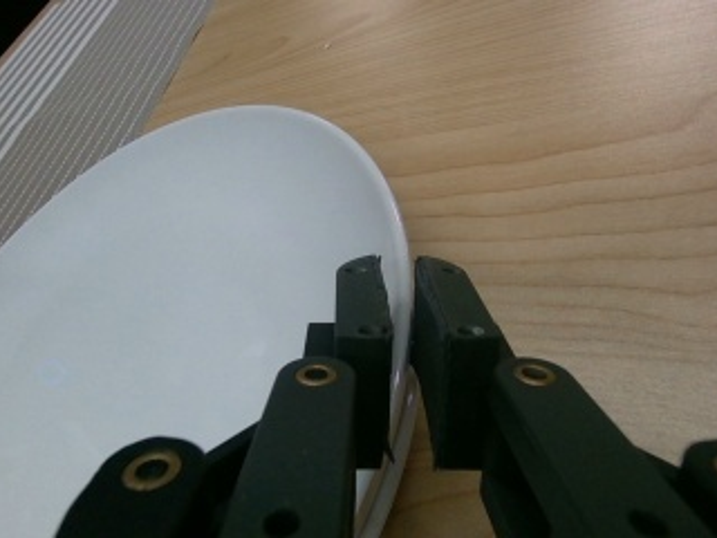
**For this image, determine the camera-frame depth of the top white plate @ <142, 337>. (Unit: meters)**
0.183 meters.

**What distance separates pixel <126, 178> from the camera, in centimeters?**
20.4 centimeters.

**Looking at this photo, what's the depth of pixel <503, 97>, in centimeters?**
17.5 centimeters.

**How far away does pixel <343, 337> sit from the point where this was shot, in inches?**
2.9 inches.

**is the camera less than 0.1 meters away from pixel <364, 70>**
No.

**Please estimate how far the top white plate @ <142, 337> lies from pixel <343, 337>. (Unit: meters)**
0.136 meters.

